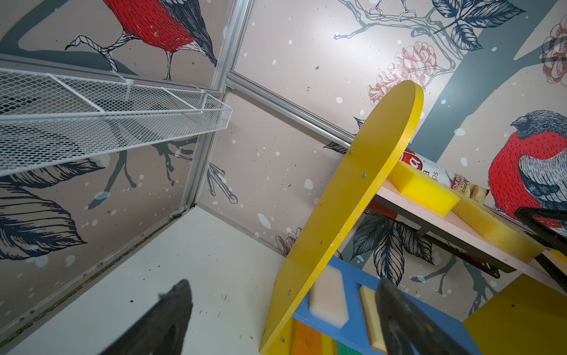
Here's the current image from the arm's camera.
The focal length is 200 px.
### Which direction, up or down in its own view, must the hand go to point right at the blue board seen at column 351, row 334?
Down.

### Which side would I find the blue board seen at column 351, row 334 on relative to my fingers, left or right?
Right.

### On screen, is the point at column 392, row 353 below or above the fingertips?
Below.

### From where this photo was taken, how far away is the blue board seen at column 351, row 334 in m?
0.374 meters.

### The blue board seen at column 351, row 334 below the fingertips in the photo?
Yes.

